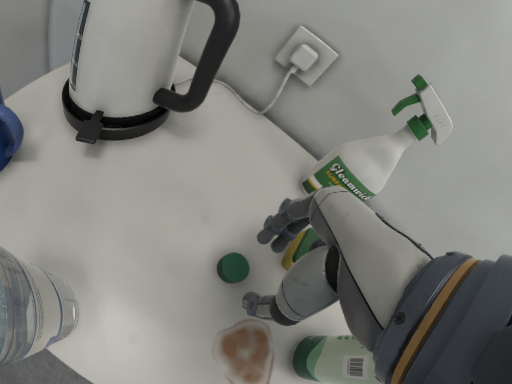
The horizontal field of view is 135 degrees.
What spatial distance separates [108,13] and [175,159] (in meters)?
0.198

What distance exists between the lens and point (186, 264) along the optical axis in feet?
0.718

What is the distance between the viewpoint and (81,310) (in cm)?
13.6

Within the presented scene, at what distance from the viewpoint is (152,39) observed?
6.37 inches

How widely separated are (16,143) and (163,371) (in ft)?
0.902

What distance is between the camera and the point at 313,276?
0.091 meters

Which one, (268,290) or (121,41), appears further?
(268,290)

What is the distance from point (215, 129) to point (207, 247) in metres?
0.192

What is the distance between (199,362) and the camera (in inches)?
6.71

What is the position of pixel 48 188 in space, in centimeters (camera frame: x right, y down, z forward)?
(-23.0, -0.4, 16.3)

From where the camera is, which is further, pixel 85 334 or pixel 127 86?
pixel 127 86

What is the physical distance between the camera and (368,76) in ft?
1.018

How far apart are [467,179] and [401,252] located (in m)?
0.508

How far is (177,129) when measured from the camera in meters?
0.298

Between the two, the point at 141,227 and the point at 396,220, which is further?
the point at 396,220

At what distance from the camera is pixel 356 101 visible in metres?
0.351

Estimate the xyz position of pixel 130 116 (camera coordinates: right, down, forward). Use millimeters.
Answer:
(-155, -93, 227)

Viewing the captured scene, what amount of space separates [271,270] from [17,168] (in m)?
0.351

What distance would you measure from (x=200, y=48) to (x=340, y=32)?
281 millimetres

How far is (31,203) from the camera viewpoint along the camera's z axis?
145mm

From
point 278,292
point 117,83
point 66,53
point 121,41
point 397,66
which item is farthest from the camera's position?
point 66,53

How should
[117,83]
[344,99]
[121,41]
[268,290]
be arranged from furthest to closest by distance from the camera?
[344,99]
[268,290]
[117,83]
[121,41]

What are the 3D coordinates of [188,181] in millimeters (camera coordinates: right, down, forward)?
(-86, -13, 269)
